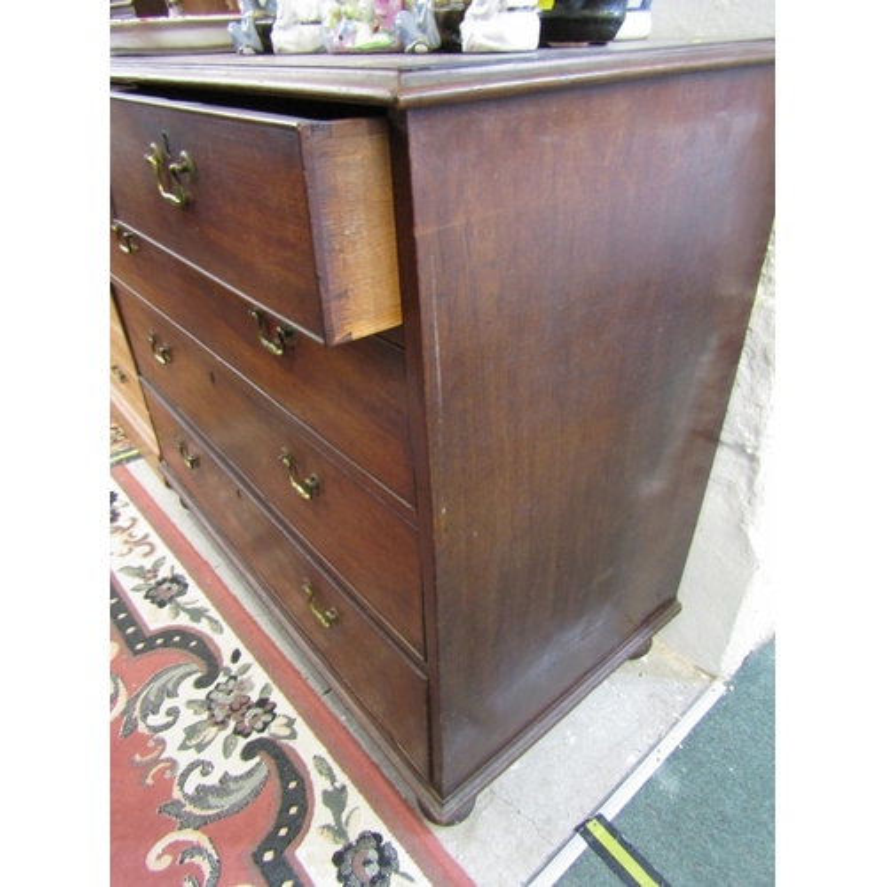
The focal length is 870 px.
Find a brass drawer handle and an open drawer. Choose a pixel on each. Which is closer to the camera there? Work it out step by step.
Brass drawer handle: at (171, 171), depth ≈ 97.0 cm
Open drawer: at (266, 206), depth ≈ 82.8 cm
Comparison: 82.8 < 97.0
Closer to the camera: open drawer
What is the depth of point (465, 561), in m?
1.04
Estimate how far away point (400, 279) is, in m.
0.83
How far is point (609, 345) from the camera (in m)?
1.05
